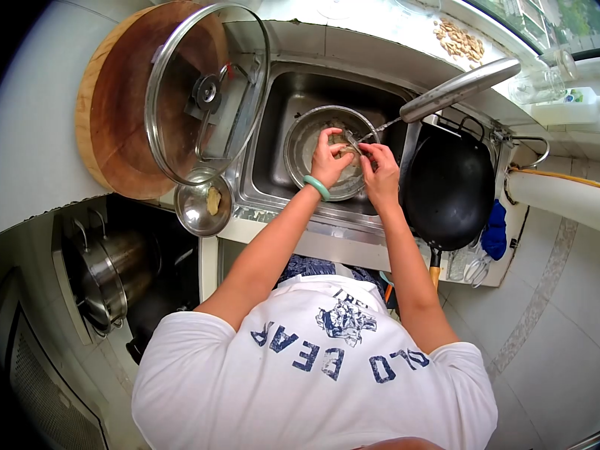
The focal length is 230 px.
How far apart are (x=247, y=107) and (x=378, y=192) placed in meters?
0.380

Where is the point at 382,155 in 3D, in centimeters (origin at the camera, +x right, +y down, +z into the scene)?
(15.7, -13.6, 41.0)

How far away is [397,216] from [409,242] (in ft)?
0.180

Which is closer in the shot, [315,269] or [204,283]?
[315,269]

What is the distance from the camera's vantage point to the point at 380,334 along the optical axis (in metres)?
0.251

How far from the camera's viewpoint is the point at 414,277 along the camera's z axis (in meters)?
0.385

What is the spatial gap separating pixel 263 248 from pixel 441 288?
3.587 ft

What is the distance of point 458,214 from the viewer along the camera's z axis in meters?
0.574

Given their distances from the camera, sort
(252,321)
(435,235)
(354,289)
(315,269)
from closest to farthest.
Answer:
(252,321) < (354,289) < (315,269) < (435,235)

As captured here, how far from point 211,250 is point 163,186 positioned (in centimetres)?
28.2

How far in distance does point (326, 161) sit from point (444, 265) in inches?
19.16

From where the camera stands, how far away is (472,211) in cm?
54.9

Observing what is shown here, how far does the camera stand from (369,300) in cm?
37.3

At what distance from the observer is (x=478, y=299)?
67.8cm

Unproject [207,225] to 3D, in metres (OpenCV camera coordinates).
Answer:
(-0.228, 0.002, 0.530)

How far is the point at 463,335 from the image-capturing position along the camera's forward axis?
70.0cm

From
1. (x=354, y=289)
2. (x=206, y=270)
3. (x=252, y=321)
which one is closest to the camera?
(x=252, y=321)

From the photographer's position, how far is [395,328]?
0.873ft

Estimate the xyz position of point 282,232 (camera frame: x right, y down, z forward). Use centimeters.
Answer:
(-3.0, 1.3, 40.4)

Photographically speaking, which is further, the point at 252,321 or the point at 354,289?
the point at 354,289

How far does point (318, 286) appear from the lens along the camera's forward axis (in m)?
0.375

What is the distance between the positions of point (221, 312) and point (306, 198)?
24.9cm

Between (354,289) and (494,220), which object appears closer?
(354,289)
